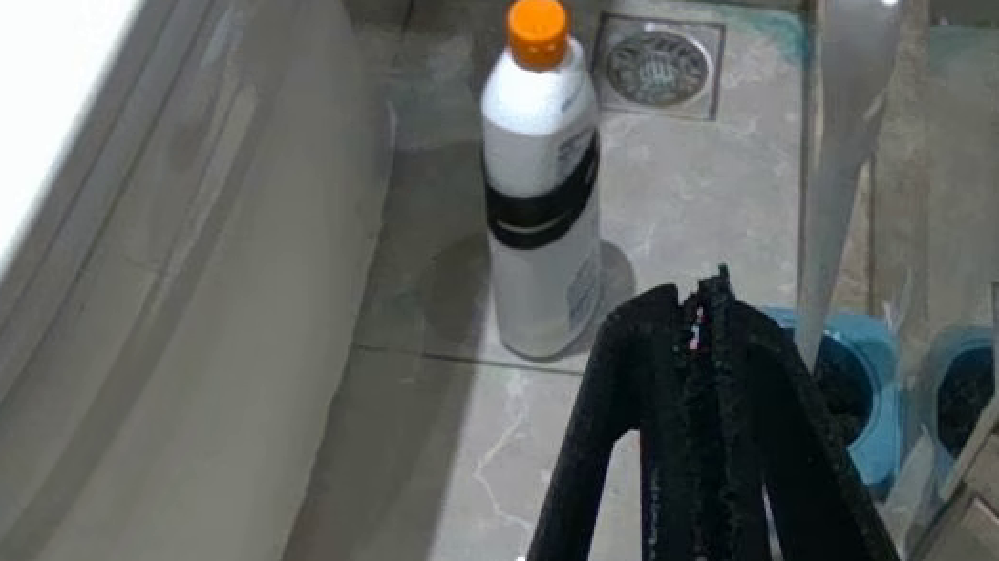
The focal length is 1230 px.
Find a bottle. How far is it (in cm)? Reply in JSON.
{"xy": [541, 98], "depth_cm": 64.3}
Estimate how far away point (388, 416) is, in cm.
81.2
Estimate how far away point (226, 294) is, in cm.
61.4
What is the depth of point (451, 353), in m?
0.835
